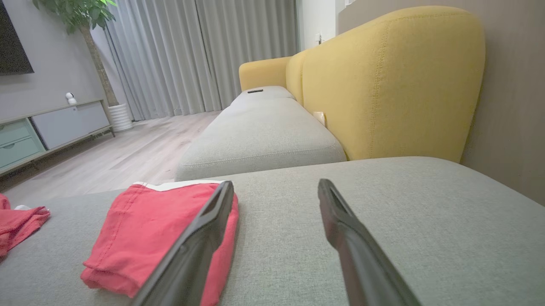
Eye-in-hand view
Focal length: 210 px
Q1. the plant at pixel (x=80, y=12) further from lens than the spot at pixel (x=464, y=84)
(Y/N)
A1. Y

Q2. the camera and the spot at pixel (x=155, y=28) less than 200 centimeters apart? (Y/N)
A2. N

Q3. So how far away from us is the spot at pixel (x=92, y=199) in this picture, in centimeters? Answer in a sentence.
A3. The distance between the lens and the spot at pixel (x=92, y=199) is 42.7 centimeters.

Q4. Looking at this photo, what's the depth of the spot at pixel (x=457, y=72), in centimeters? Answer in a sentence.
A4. In this image, the depth of the spot at pixel (x=457, y=72) is roughly 49.0 centimeters.

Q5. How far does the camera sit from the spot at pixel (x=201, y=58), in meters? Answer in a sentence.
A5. The spot at pixel (x=201, y=58) appears at a camera distance of 3.398 meters.

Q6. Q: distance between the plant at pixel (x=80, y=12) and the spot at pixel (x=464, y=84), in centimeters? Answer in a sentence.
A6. The 3D distance between the plant at pixel (x=80, y=12) and the spot at pixel (x=464, y=84) comes to 385.5 centimeters.

